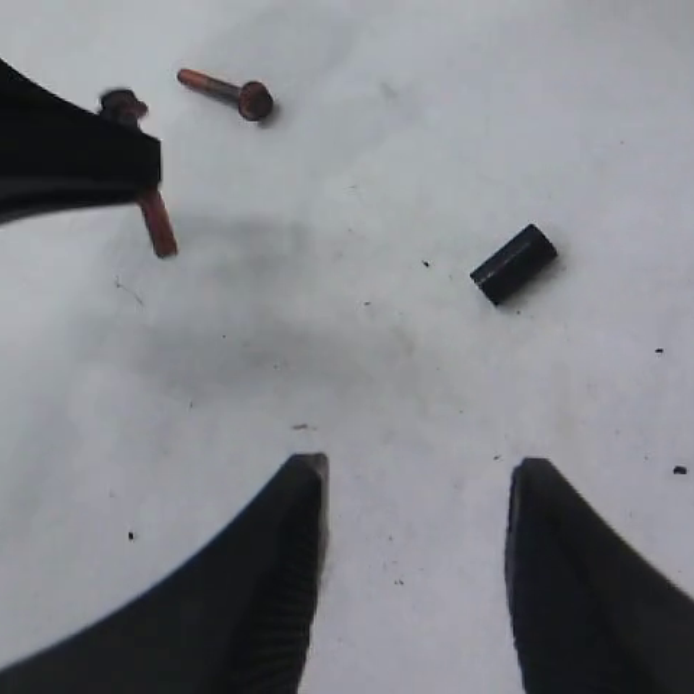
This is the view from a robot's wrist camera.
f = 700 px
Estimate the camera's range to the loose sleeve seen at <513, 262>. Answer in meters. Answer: 0.280 m
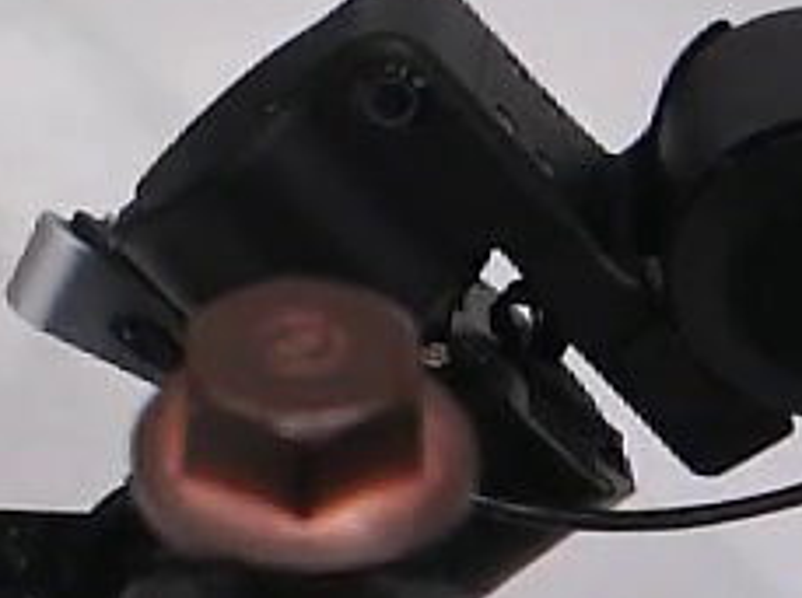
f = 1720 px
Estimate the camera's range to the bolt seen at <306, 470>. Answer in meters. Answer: 0.093 m
